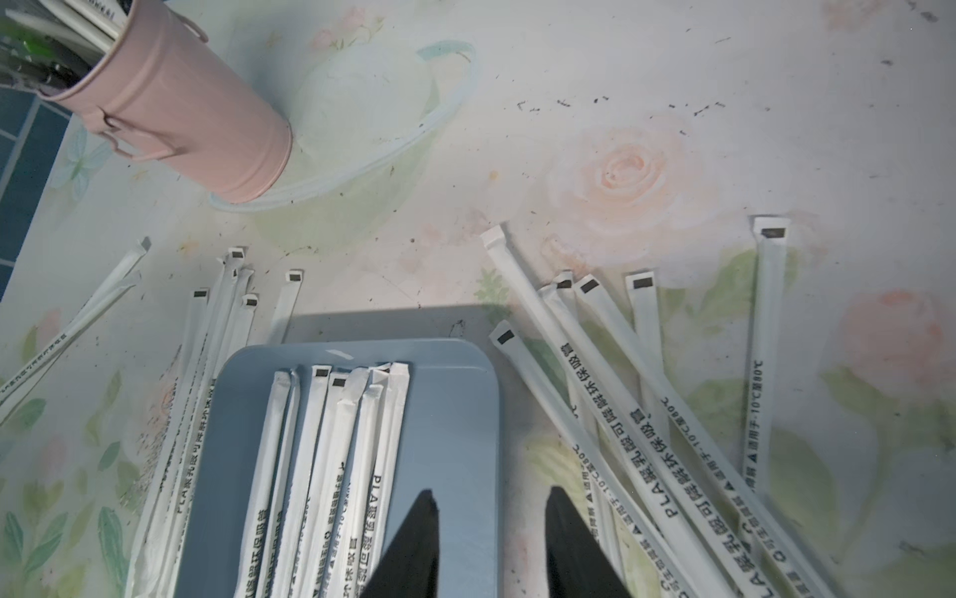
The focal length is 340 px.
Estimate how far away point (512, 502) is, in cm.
19.0
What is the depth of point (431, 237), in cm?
24.8
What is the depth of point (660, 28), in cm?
23.8
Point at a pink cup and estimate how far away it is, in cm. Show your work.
Pixel: (161, 96)
Opposite edges: (144, 161), (223, 62)
Span in the image = √((223 − 144)² + (161 − 62)²) = 127 px
Actual span ≈ 9.0 cm
Depth = focal length × actual span / span in the image = 340 × 9.0 / 127 = 24.1 cm
